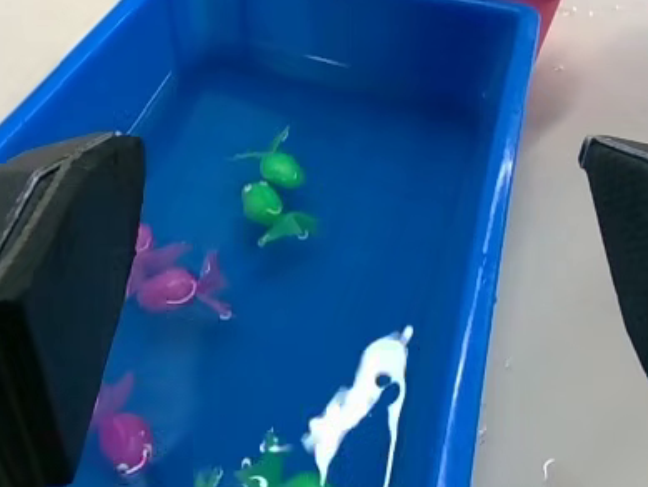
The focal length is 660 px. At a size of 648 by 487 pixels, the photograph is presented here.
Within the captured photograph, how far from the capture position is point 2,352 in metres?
0.061

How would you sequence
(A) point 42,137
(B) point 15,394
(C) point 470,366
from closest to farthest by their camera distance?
(B) point 15,394 → (C) point 470,366 → (A) point 42,137

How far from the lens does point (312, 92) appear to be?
36.3 cm

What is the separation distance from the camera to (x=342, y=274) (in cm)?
28.2

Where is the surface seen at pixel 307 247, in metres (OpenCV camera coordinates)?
(-0.007, 0.001, 0.291)

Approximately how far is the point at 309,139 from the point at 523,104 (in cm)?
11.6

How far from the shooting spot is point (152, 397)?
0.807 ft

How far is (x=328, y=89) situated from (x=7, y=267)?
12.28 inches

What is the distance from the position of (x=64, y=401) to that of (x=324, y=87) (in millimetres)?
309

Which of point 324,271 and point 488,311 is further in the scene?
point 324,271

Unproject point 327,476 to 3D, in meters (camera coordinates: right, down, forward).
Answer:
(0.001, 0.079, 0.231)

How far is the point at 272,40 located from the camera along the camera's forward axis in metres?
0.353

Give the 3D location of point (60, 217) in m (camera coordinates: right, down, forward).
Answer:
(-0.026, -0.003, 0.066)

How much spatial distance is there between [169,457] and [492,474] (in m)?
0.113

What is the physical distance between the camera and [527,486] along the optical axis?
0.236 metres

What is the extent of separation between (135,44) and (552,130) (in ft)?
0.753

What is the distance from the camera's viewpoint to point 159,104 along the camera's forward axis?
33.7cm

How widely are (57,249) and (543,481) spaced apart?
0.217m

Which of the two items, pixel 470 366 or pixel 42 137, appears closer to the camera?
pixel 470 366

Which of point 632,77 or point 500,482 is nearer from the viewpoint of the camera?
point 500,482

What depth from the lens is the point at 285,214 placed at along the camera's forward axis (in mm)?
300

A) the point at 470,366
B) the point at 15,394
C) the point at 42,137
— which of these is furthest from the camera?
the point at 42,137

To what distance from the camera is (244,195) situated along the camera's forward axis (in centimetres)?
30.3
